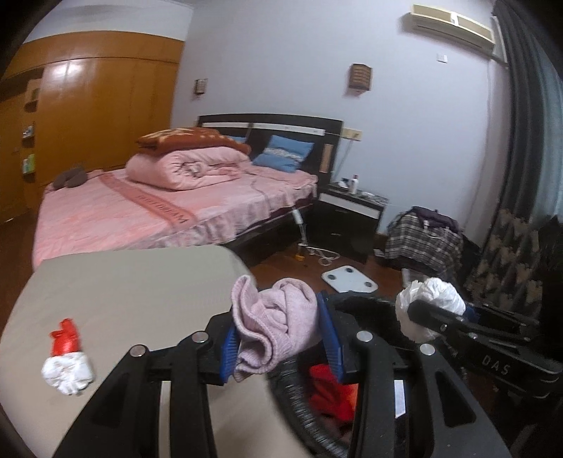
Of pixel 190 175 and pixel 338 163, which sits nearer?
pixel 190 175

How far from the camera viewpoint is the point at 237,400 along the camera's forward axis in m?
0.21

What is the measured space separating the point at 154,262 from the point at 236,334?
429 millimetres

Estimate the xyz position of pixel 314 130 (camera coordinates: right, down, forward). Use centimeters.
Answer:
(29.4, -97.7, 172.6)

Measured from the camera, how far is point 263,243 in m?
1.33

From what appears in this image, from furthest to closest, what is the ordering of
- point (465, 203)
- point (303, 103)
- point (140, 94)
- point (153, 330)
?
point (140, 94)
point (303, 103)
point (465, 203)
point (153, 330)

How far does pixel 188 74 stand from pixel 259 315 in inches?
144.64

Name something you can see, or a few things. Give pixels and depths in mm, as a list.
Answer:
- black trash bin (295, 398): 192 mm
- crumpled pink cloth (277, 327): 96 mm
- white wad (444, 295): 131 mm
- grey table (123, 292): 324 mm

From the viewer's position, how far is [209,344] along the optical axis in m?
0.07

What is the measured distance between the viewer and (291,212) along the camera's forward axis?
1.49m

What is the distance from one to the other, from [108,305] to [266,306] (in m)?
0.36

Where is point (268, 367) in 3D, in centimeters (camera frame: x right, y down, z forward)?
(-0.6, 6.2, 9.2)

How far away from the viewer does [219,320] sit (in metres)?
0.09

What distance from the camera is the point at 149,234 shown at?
0.68m

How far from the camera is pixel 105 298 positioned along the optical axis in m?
0.29

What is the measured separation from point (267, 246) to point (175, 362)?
133.2 centimetres

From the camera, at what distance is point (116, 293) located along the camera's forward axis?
1.037ft

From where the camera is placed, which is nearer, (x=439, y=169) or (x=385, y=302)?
(x=385, y=302)
